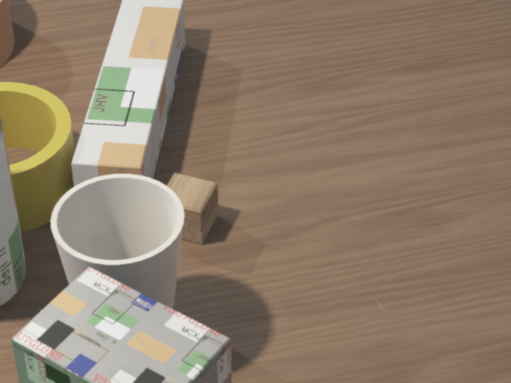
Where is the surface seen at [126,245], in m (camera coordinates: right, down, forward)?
(-0.074, 0.031, 0.761)

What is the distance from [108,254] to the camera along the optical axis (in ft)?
2.500

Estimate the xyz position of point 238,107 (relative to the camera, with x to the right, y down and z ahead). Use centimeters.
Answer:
(-1.2, -5.8, 92.0)

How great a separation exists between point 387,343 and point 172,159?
20.7cm

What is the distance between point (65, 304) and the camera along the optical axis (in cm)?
65.5

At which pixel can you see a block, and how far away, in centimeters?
(196, 205), 80.3 centimeters

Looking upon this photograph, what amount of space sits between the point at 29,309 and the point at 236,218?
14.4 centimetres

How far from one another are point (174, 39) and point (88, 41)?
9.0cm

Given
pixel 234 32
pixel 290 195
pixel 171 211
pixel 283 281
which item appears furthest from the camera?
pixel 234 32

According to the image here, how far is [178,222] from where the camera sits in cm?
70.8

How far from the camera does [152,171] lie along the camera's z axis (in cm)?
86.1

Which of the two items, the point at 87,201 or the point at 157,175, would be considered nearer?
the point at 87,201

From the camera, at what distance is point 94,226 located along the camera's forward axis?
747 mm

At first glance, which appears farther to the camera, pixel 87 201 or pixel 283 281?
pixel 283 281

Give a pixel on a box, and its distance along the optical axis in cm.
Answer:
[132, 92], 86.8 cm

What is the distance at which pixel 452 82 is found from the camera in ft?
3.089

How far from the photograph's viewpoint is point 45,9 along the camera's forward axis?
3.312ft

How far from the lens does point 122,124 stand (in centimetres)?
84.3

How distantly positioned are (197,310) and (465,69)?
298 mm
